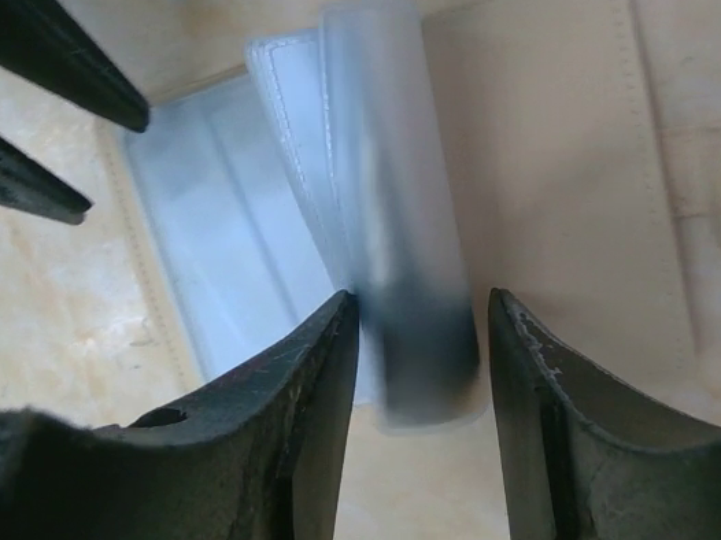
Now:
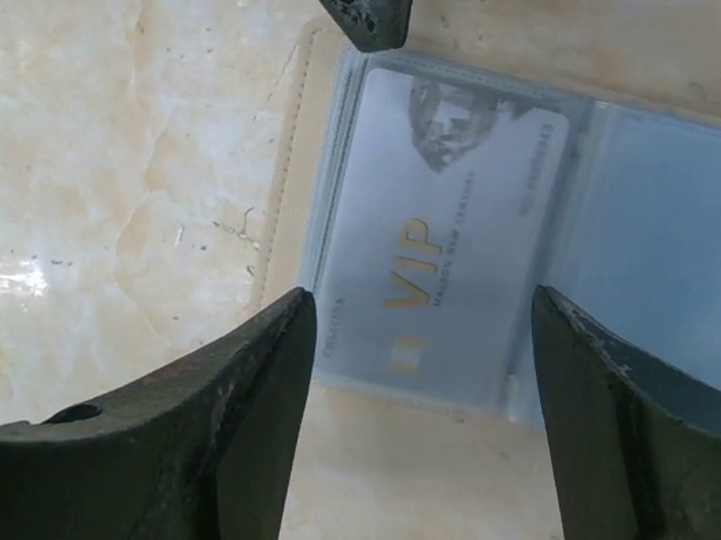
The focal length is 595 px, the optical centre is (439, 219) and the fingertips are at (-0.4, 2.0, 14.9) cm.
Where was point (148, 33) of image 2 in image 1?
[21, 232]
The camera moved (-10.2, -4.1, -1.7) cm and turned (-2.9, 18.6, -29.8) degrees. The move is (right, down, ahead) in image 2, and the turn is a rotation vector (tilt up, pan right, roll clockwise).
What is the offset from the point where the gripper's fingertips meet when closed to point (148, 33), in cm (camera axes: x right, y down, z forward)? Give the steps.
Same point in image 1: (21, 232)
Lens distortion: small
Corrected for the turn = (21, 232) rotated by (2.9, -18.6, 29.8) degrees = (-282, -149)
Disparity in x = -282 - 148 = -430 px
Pixels from centre = -282 - 439 = -721 px
Depth = (focal length * move right - pixels from centre * move ahead) / disparity = (595 * (-10.2) - (-721) * (-1.7)) / (-430) = (-6069 - 1225.7) / (-430) = -7294.7 / (-430) = 17.0 cm
Right of the camera = (x - centre x) * depth / focal length = (148 - 439) * 17.0 / 595 = -8.3 cm
Down from the camera = (y - centre y) * depth / focal length = (33 - 219) * 17.0 / 595 = -5.3 cm
From the fingertips = (right, down, depth) - fingertips = (-8.3, -5.3, 17.0) - (-0.4, 2.0, 14.9) = (-7.9, -7.3, 2.1) cm
Between the fingers? no
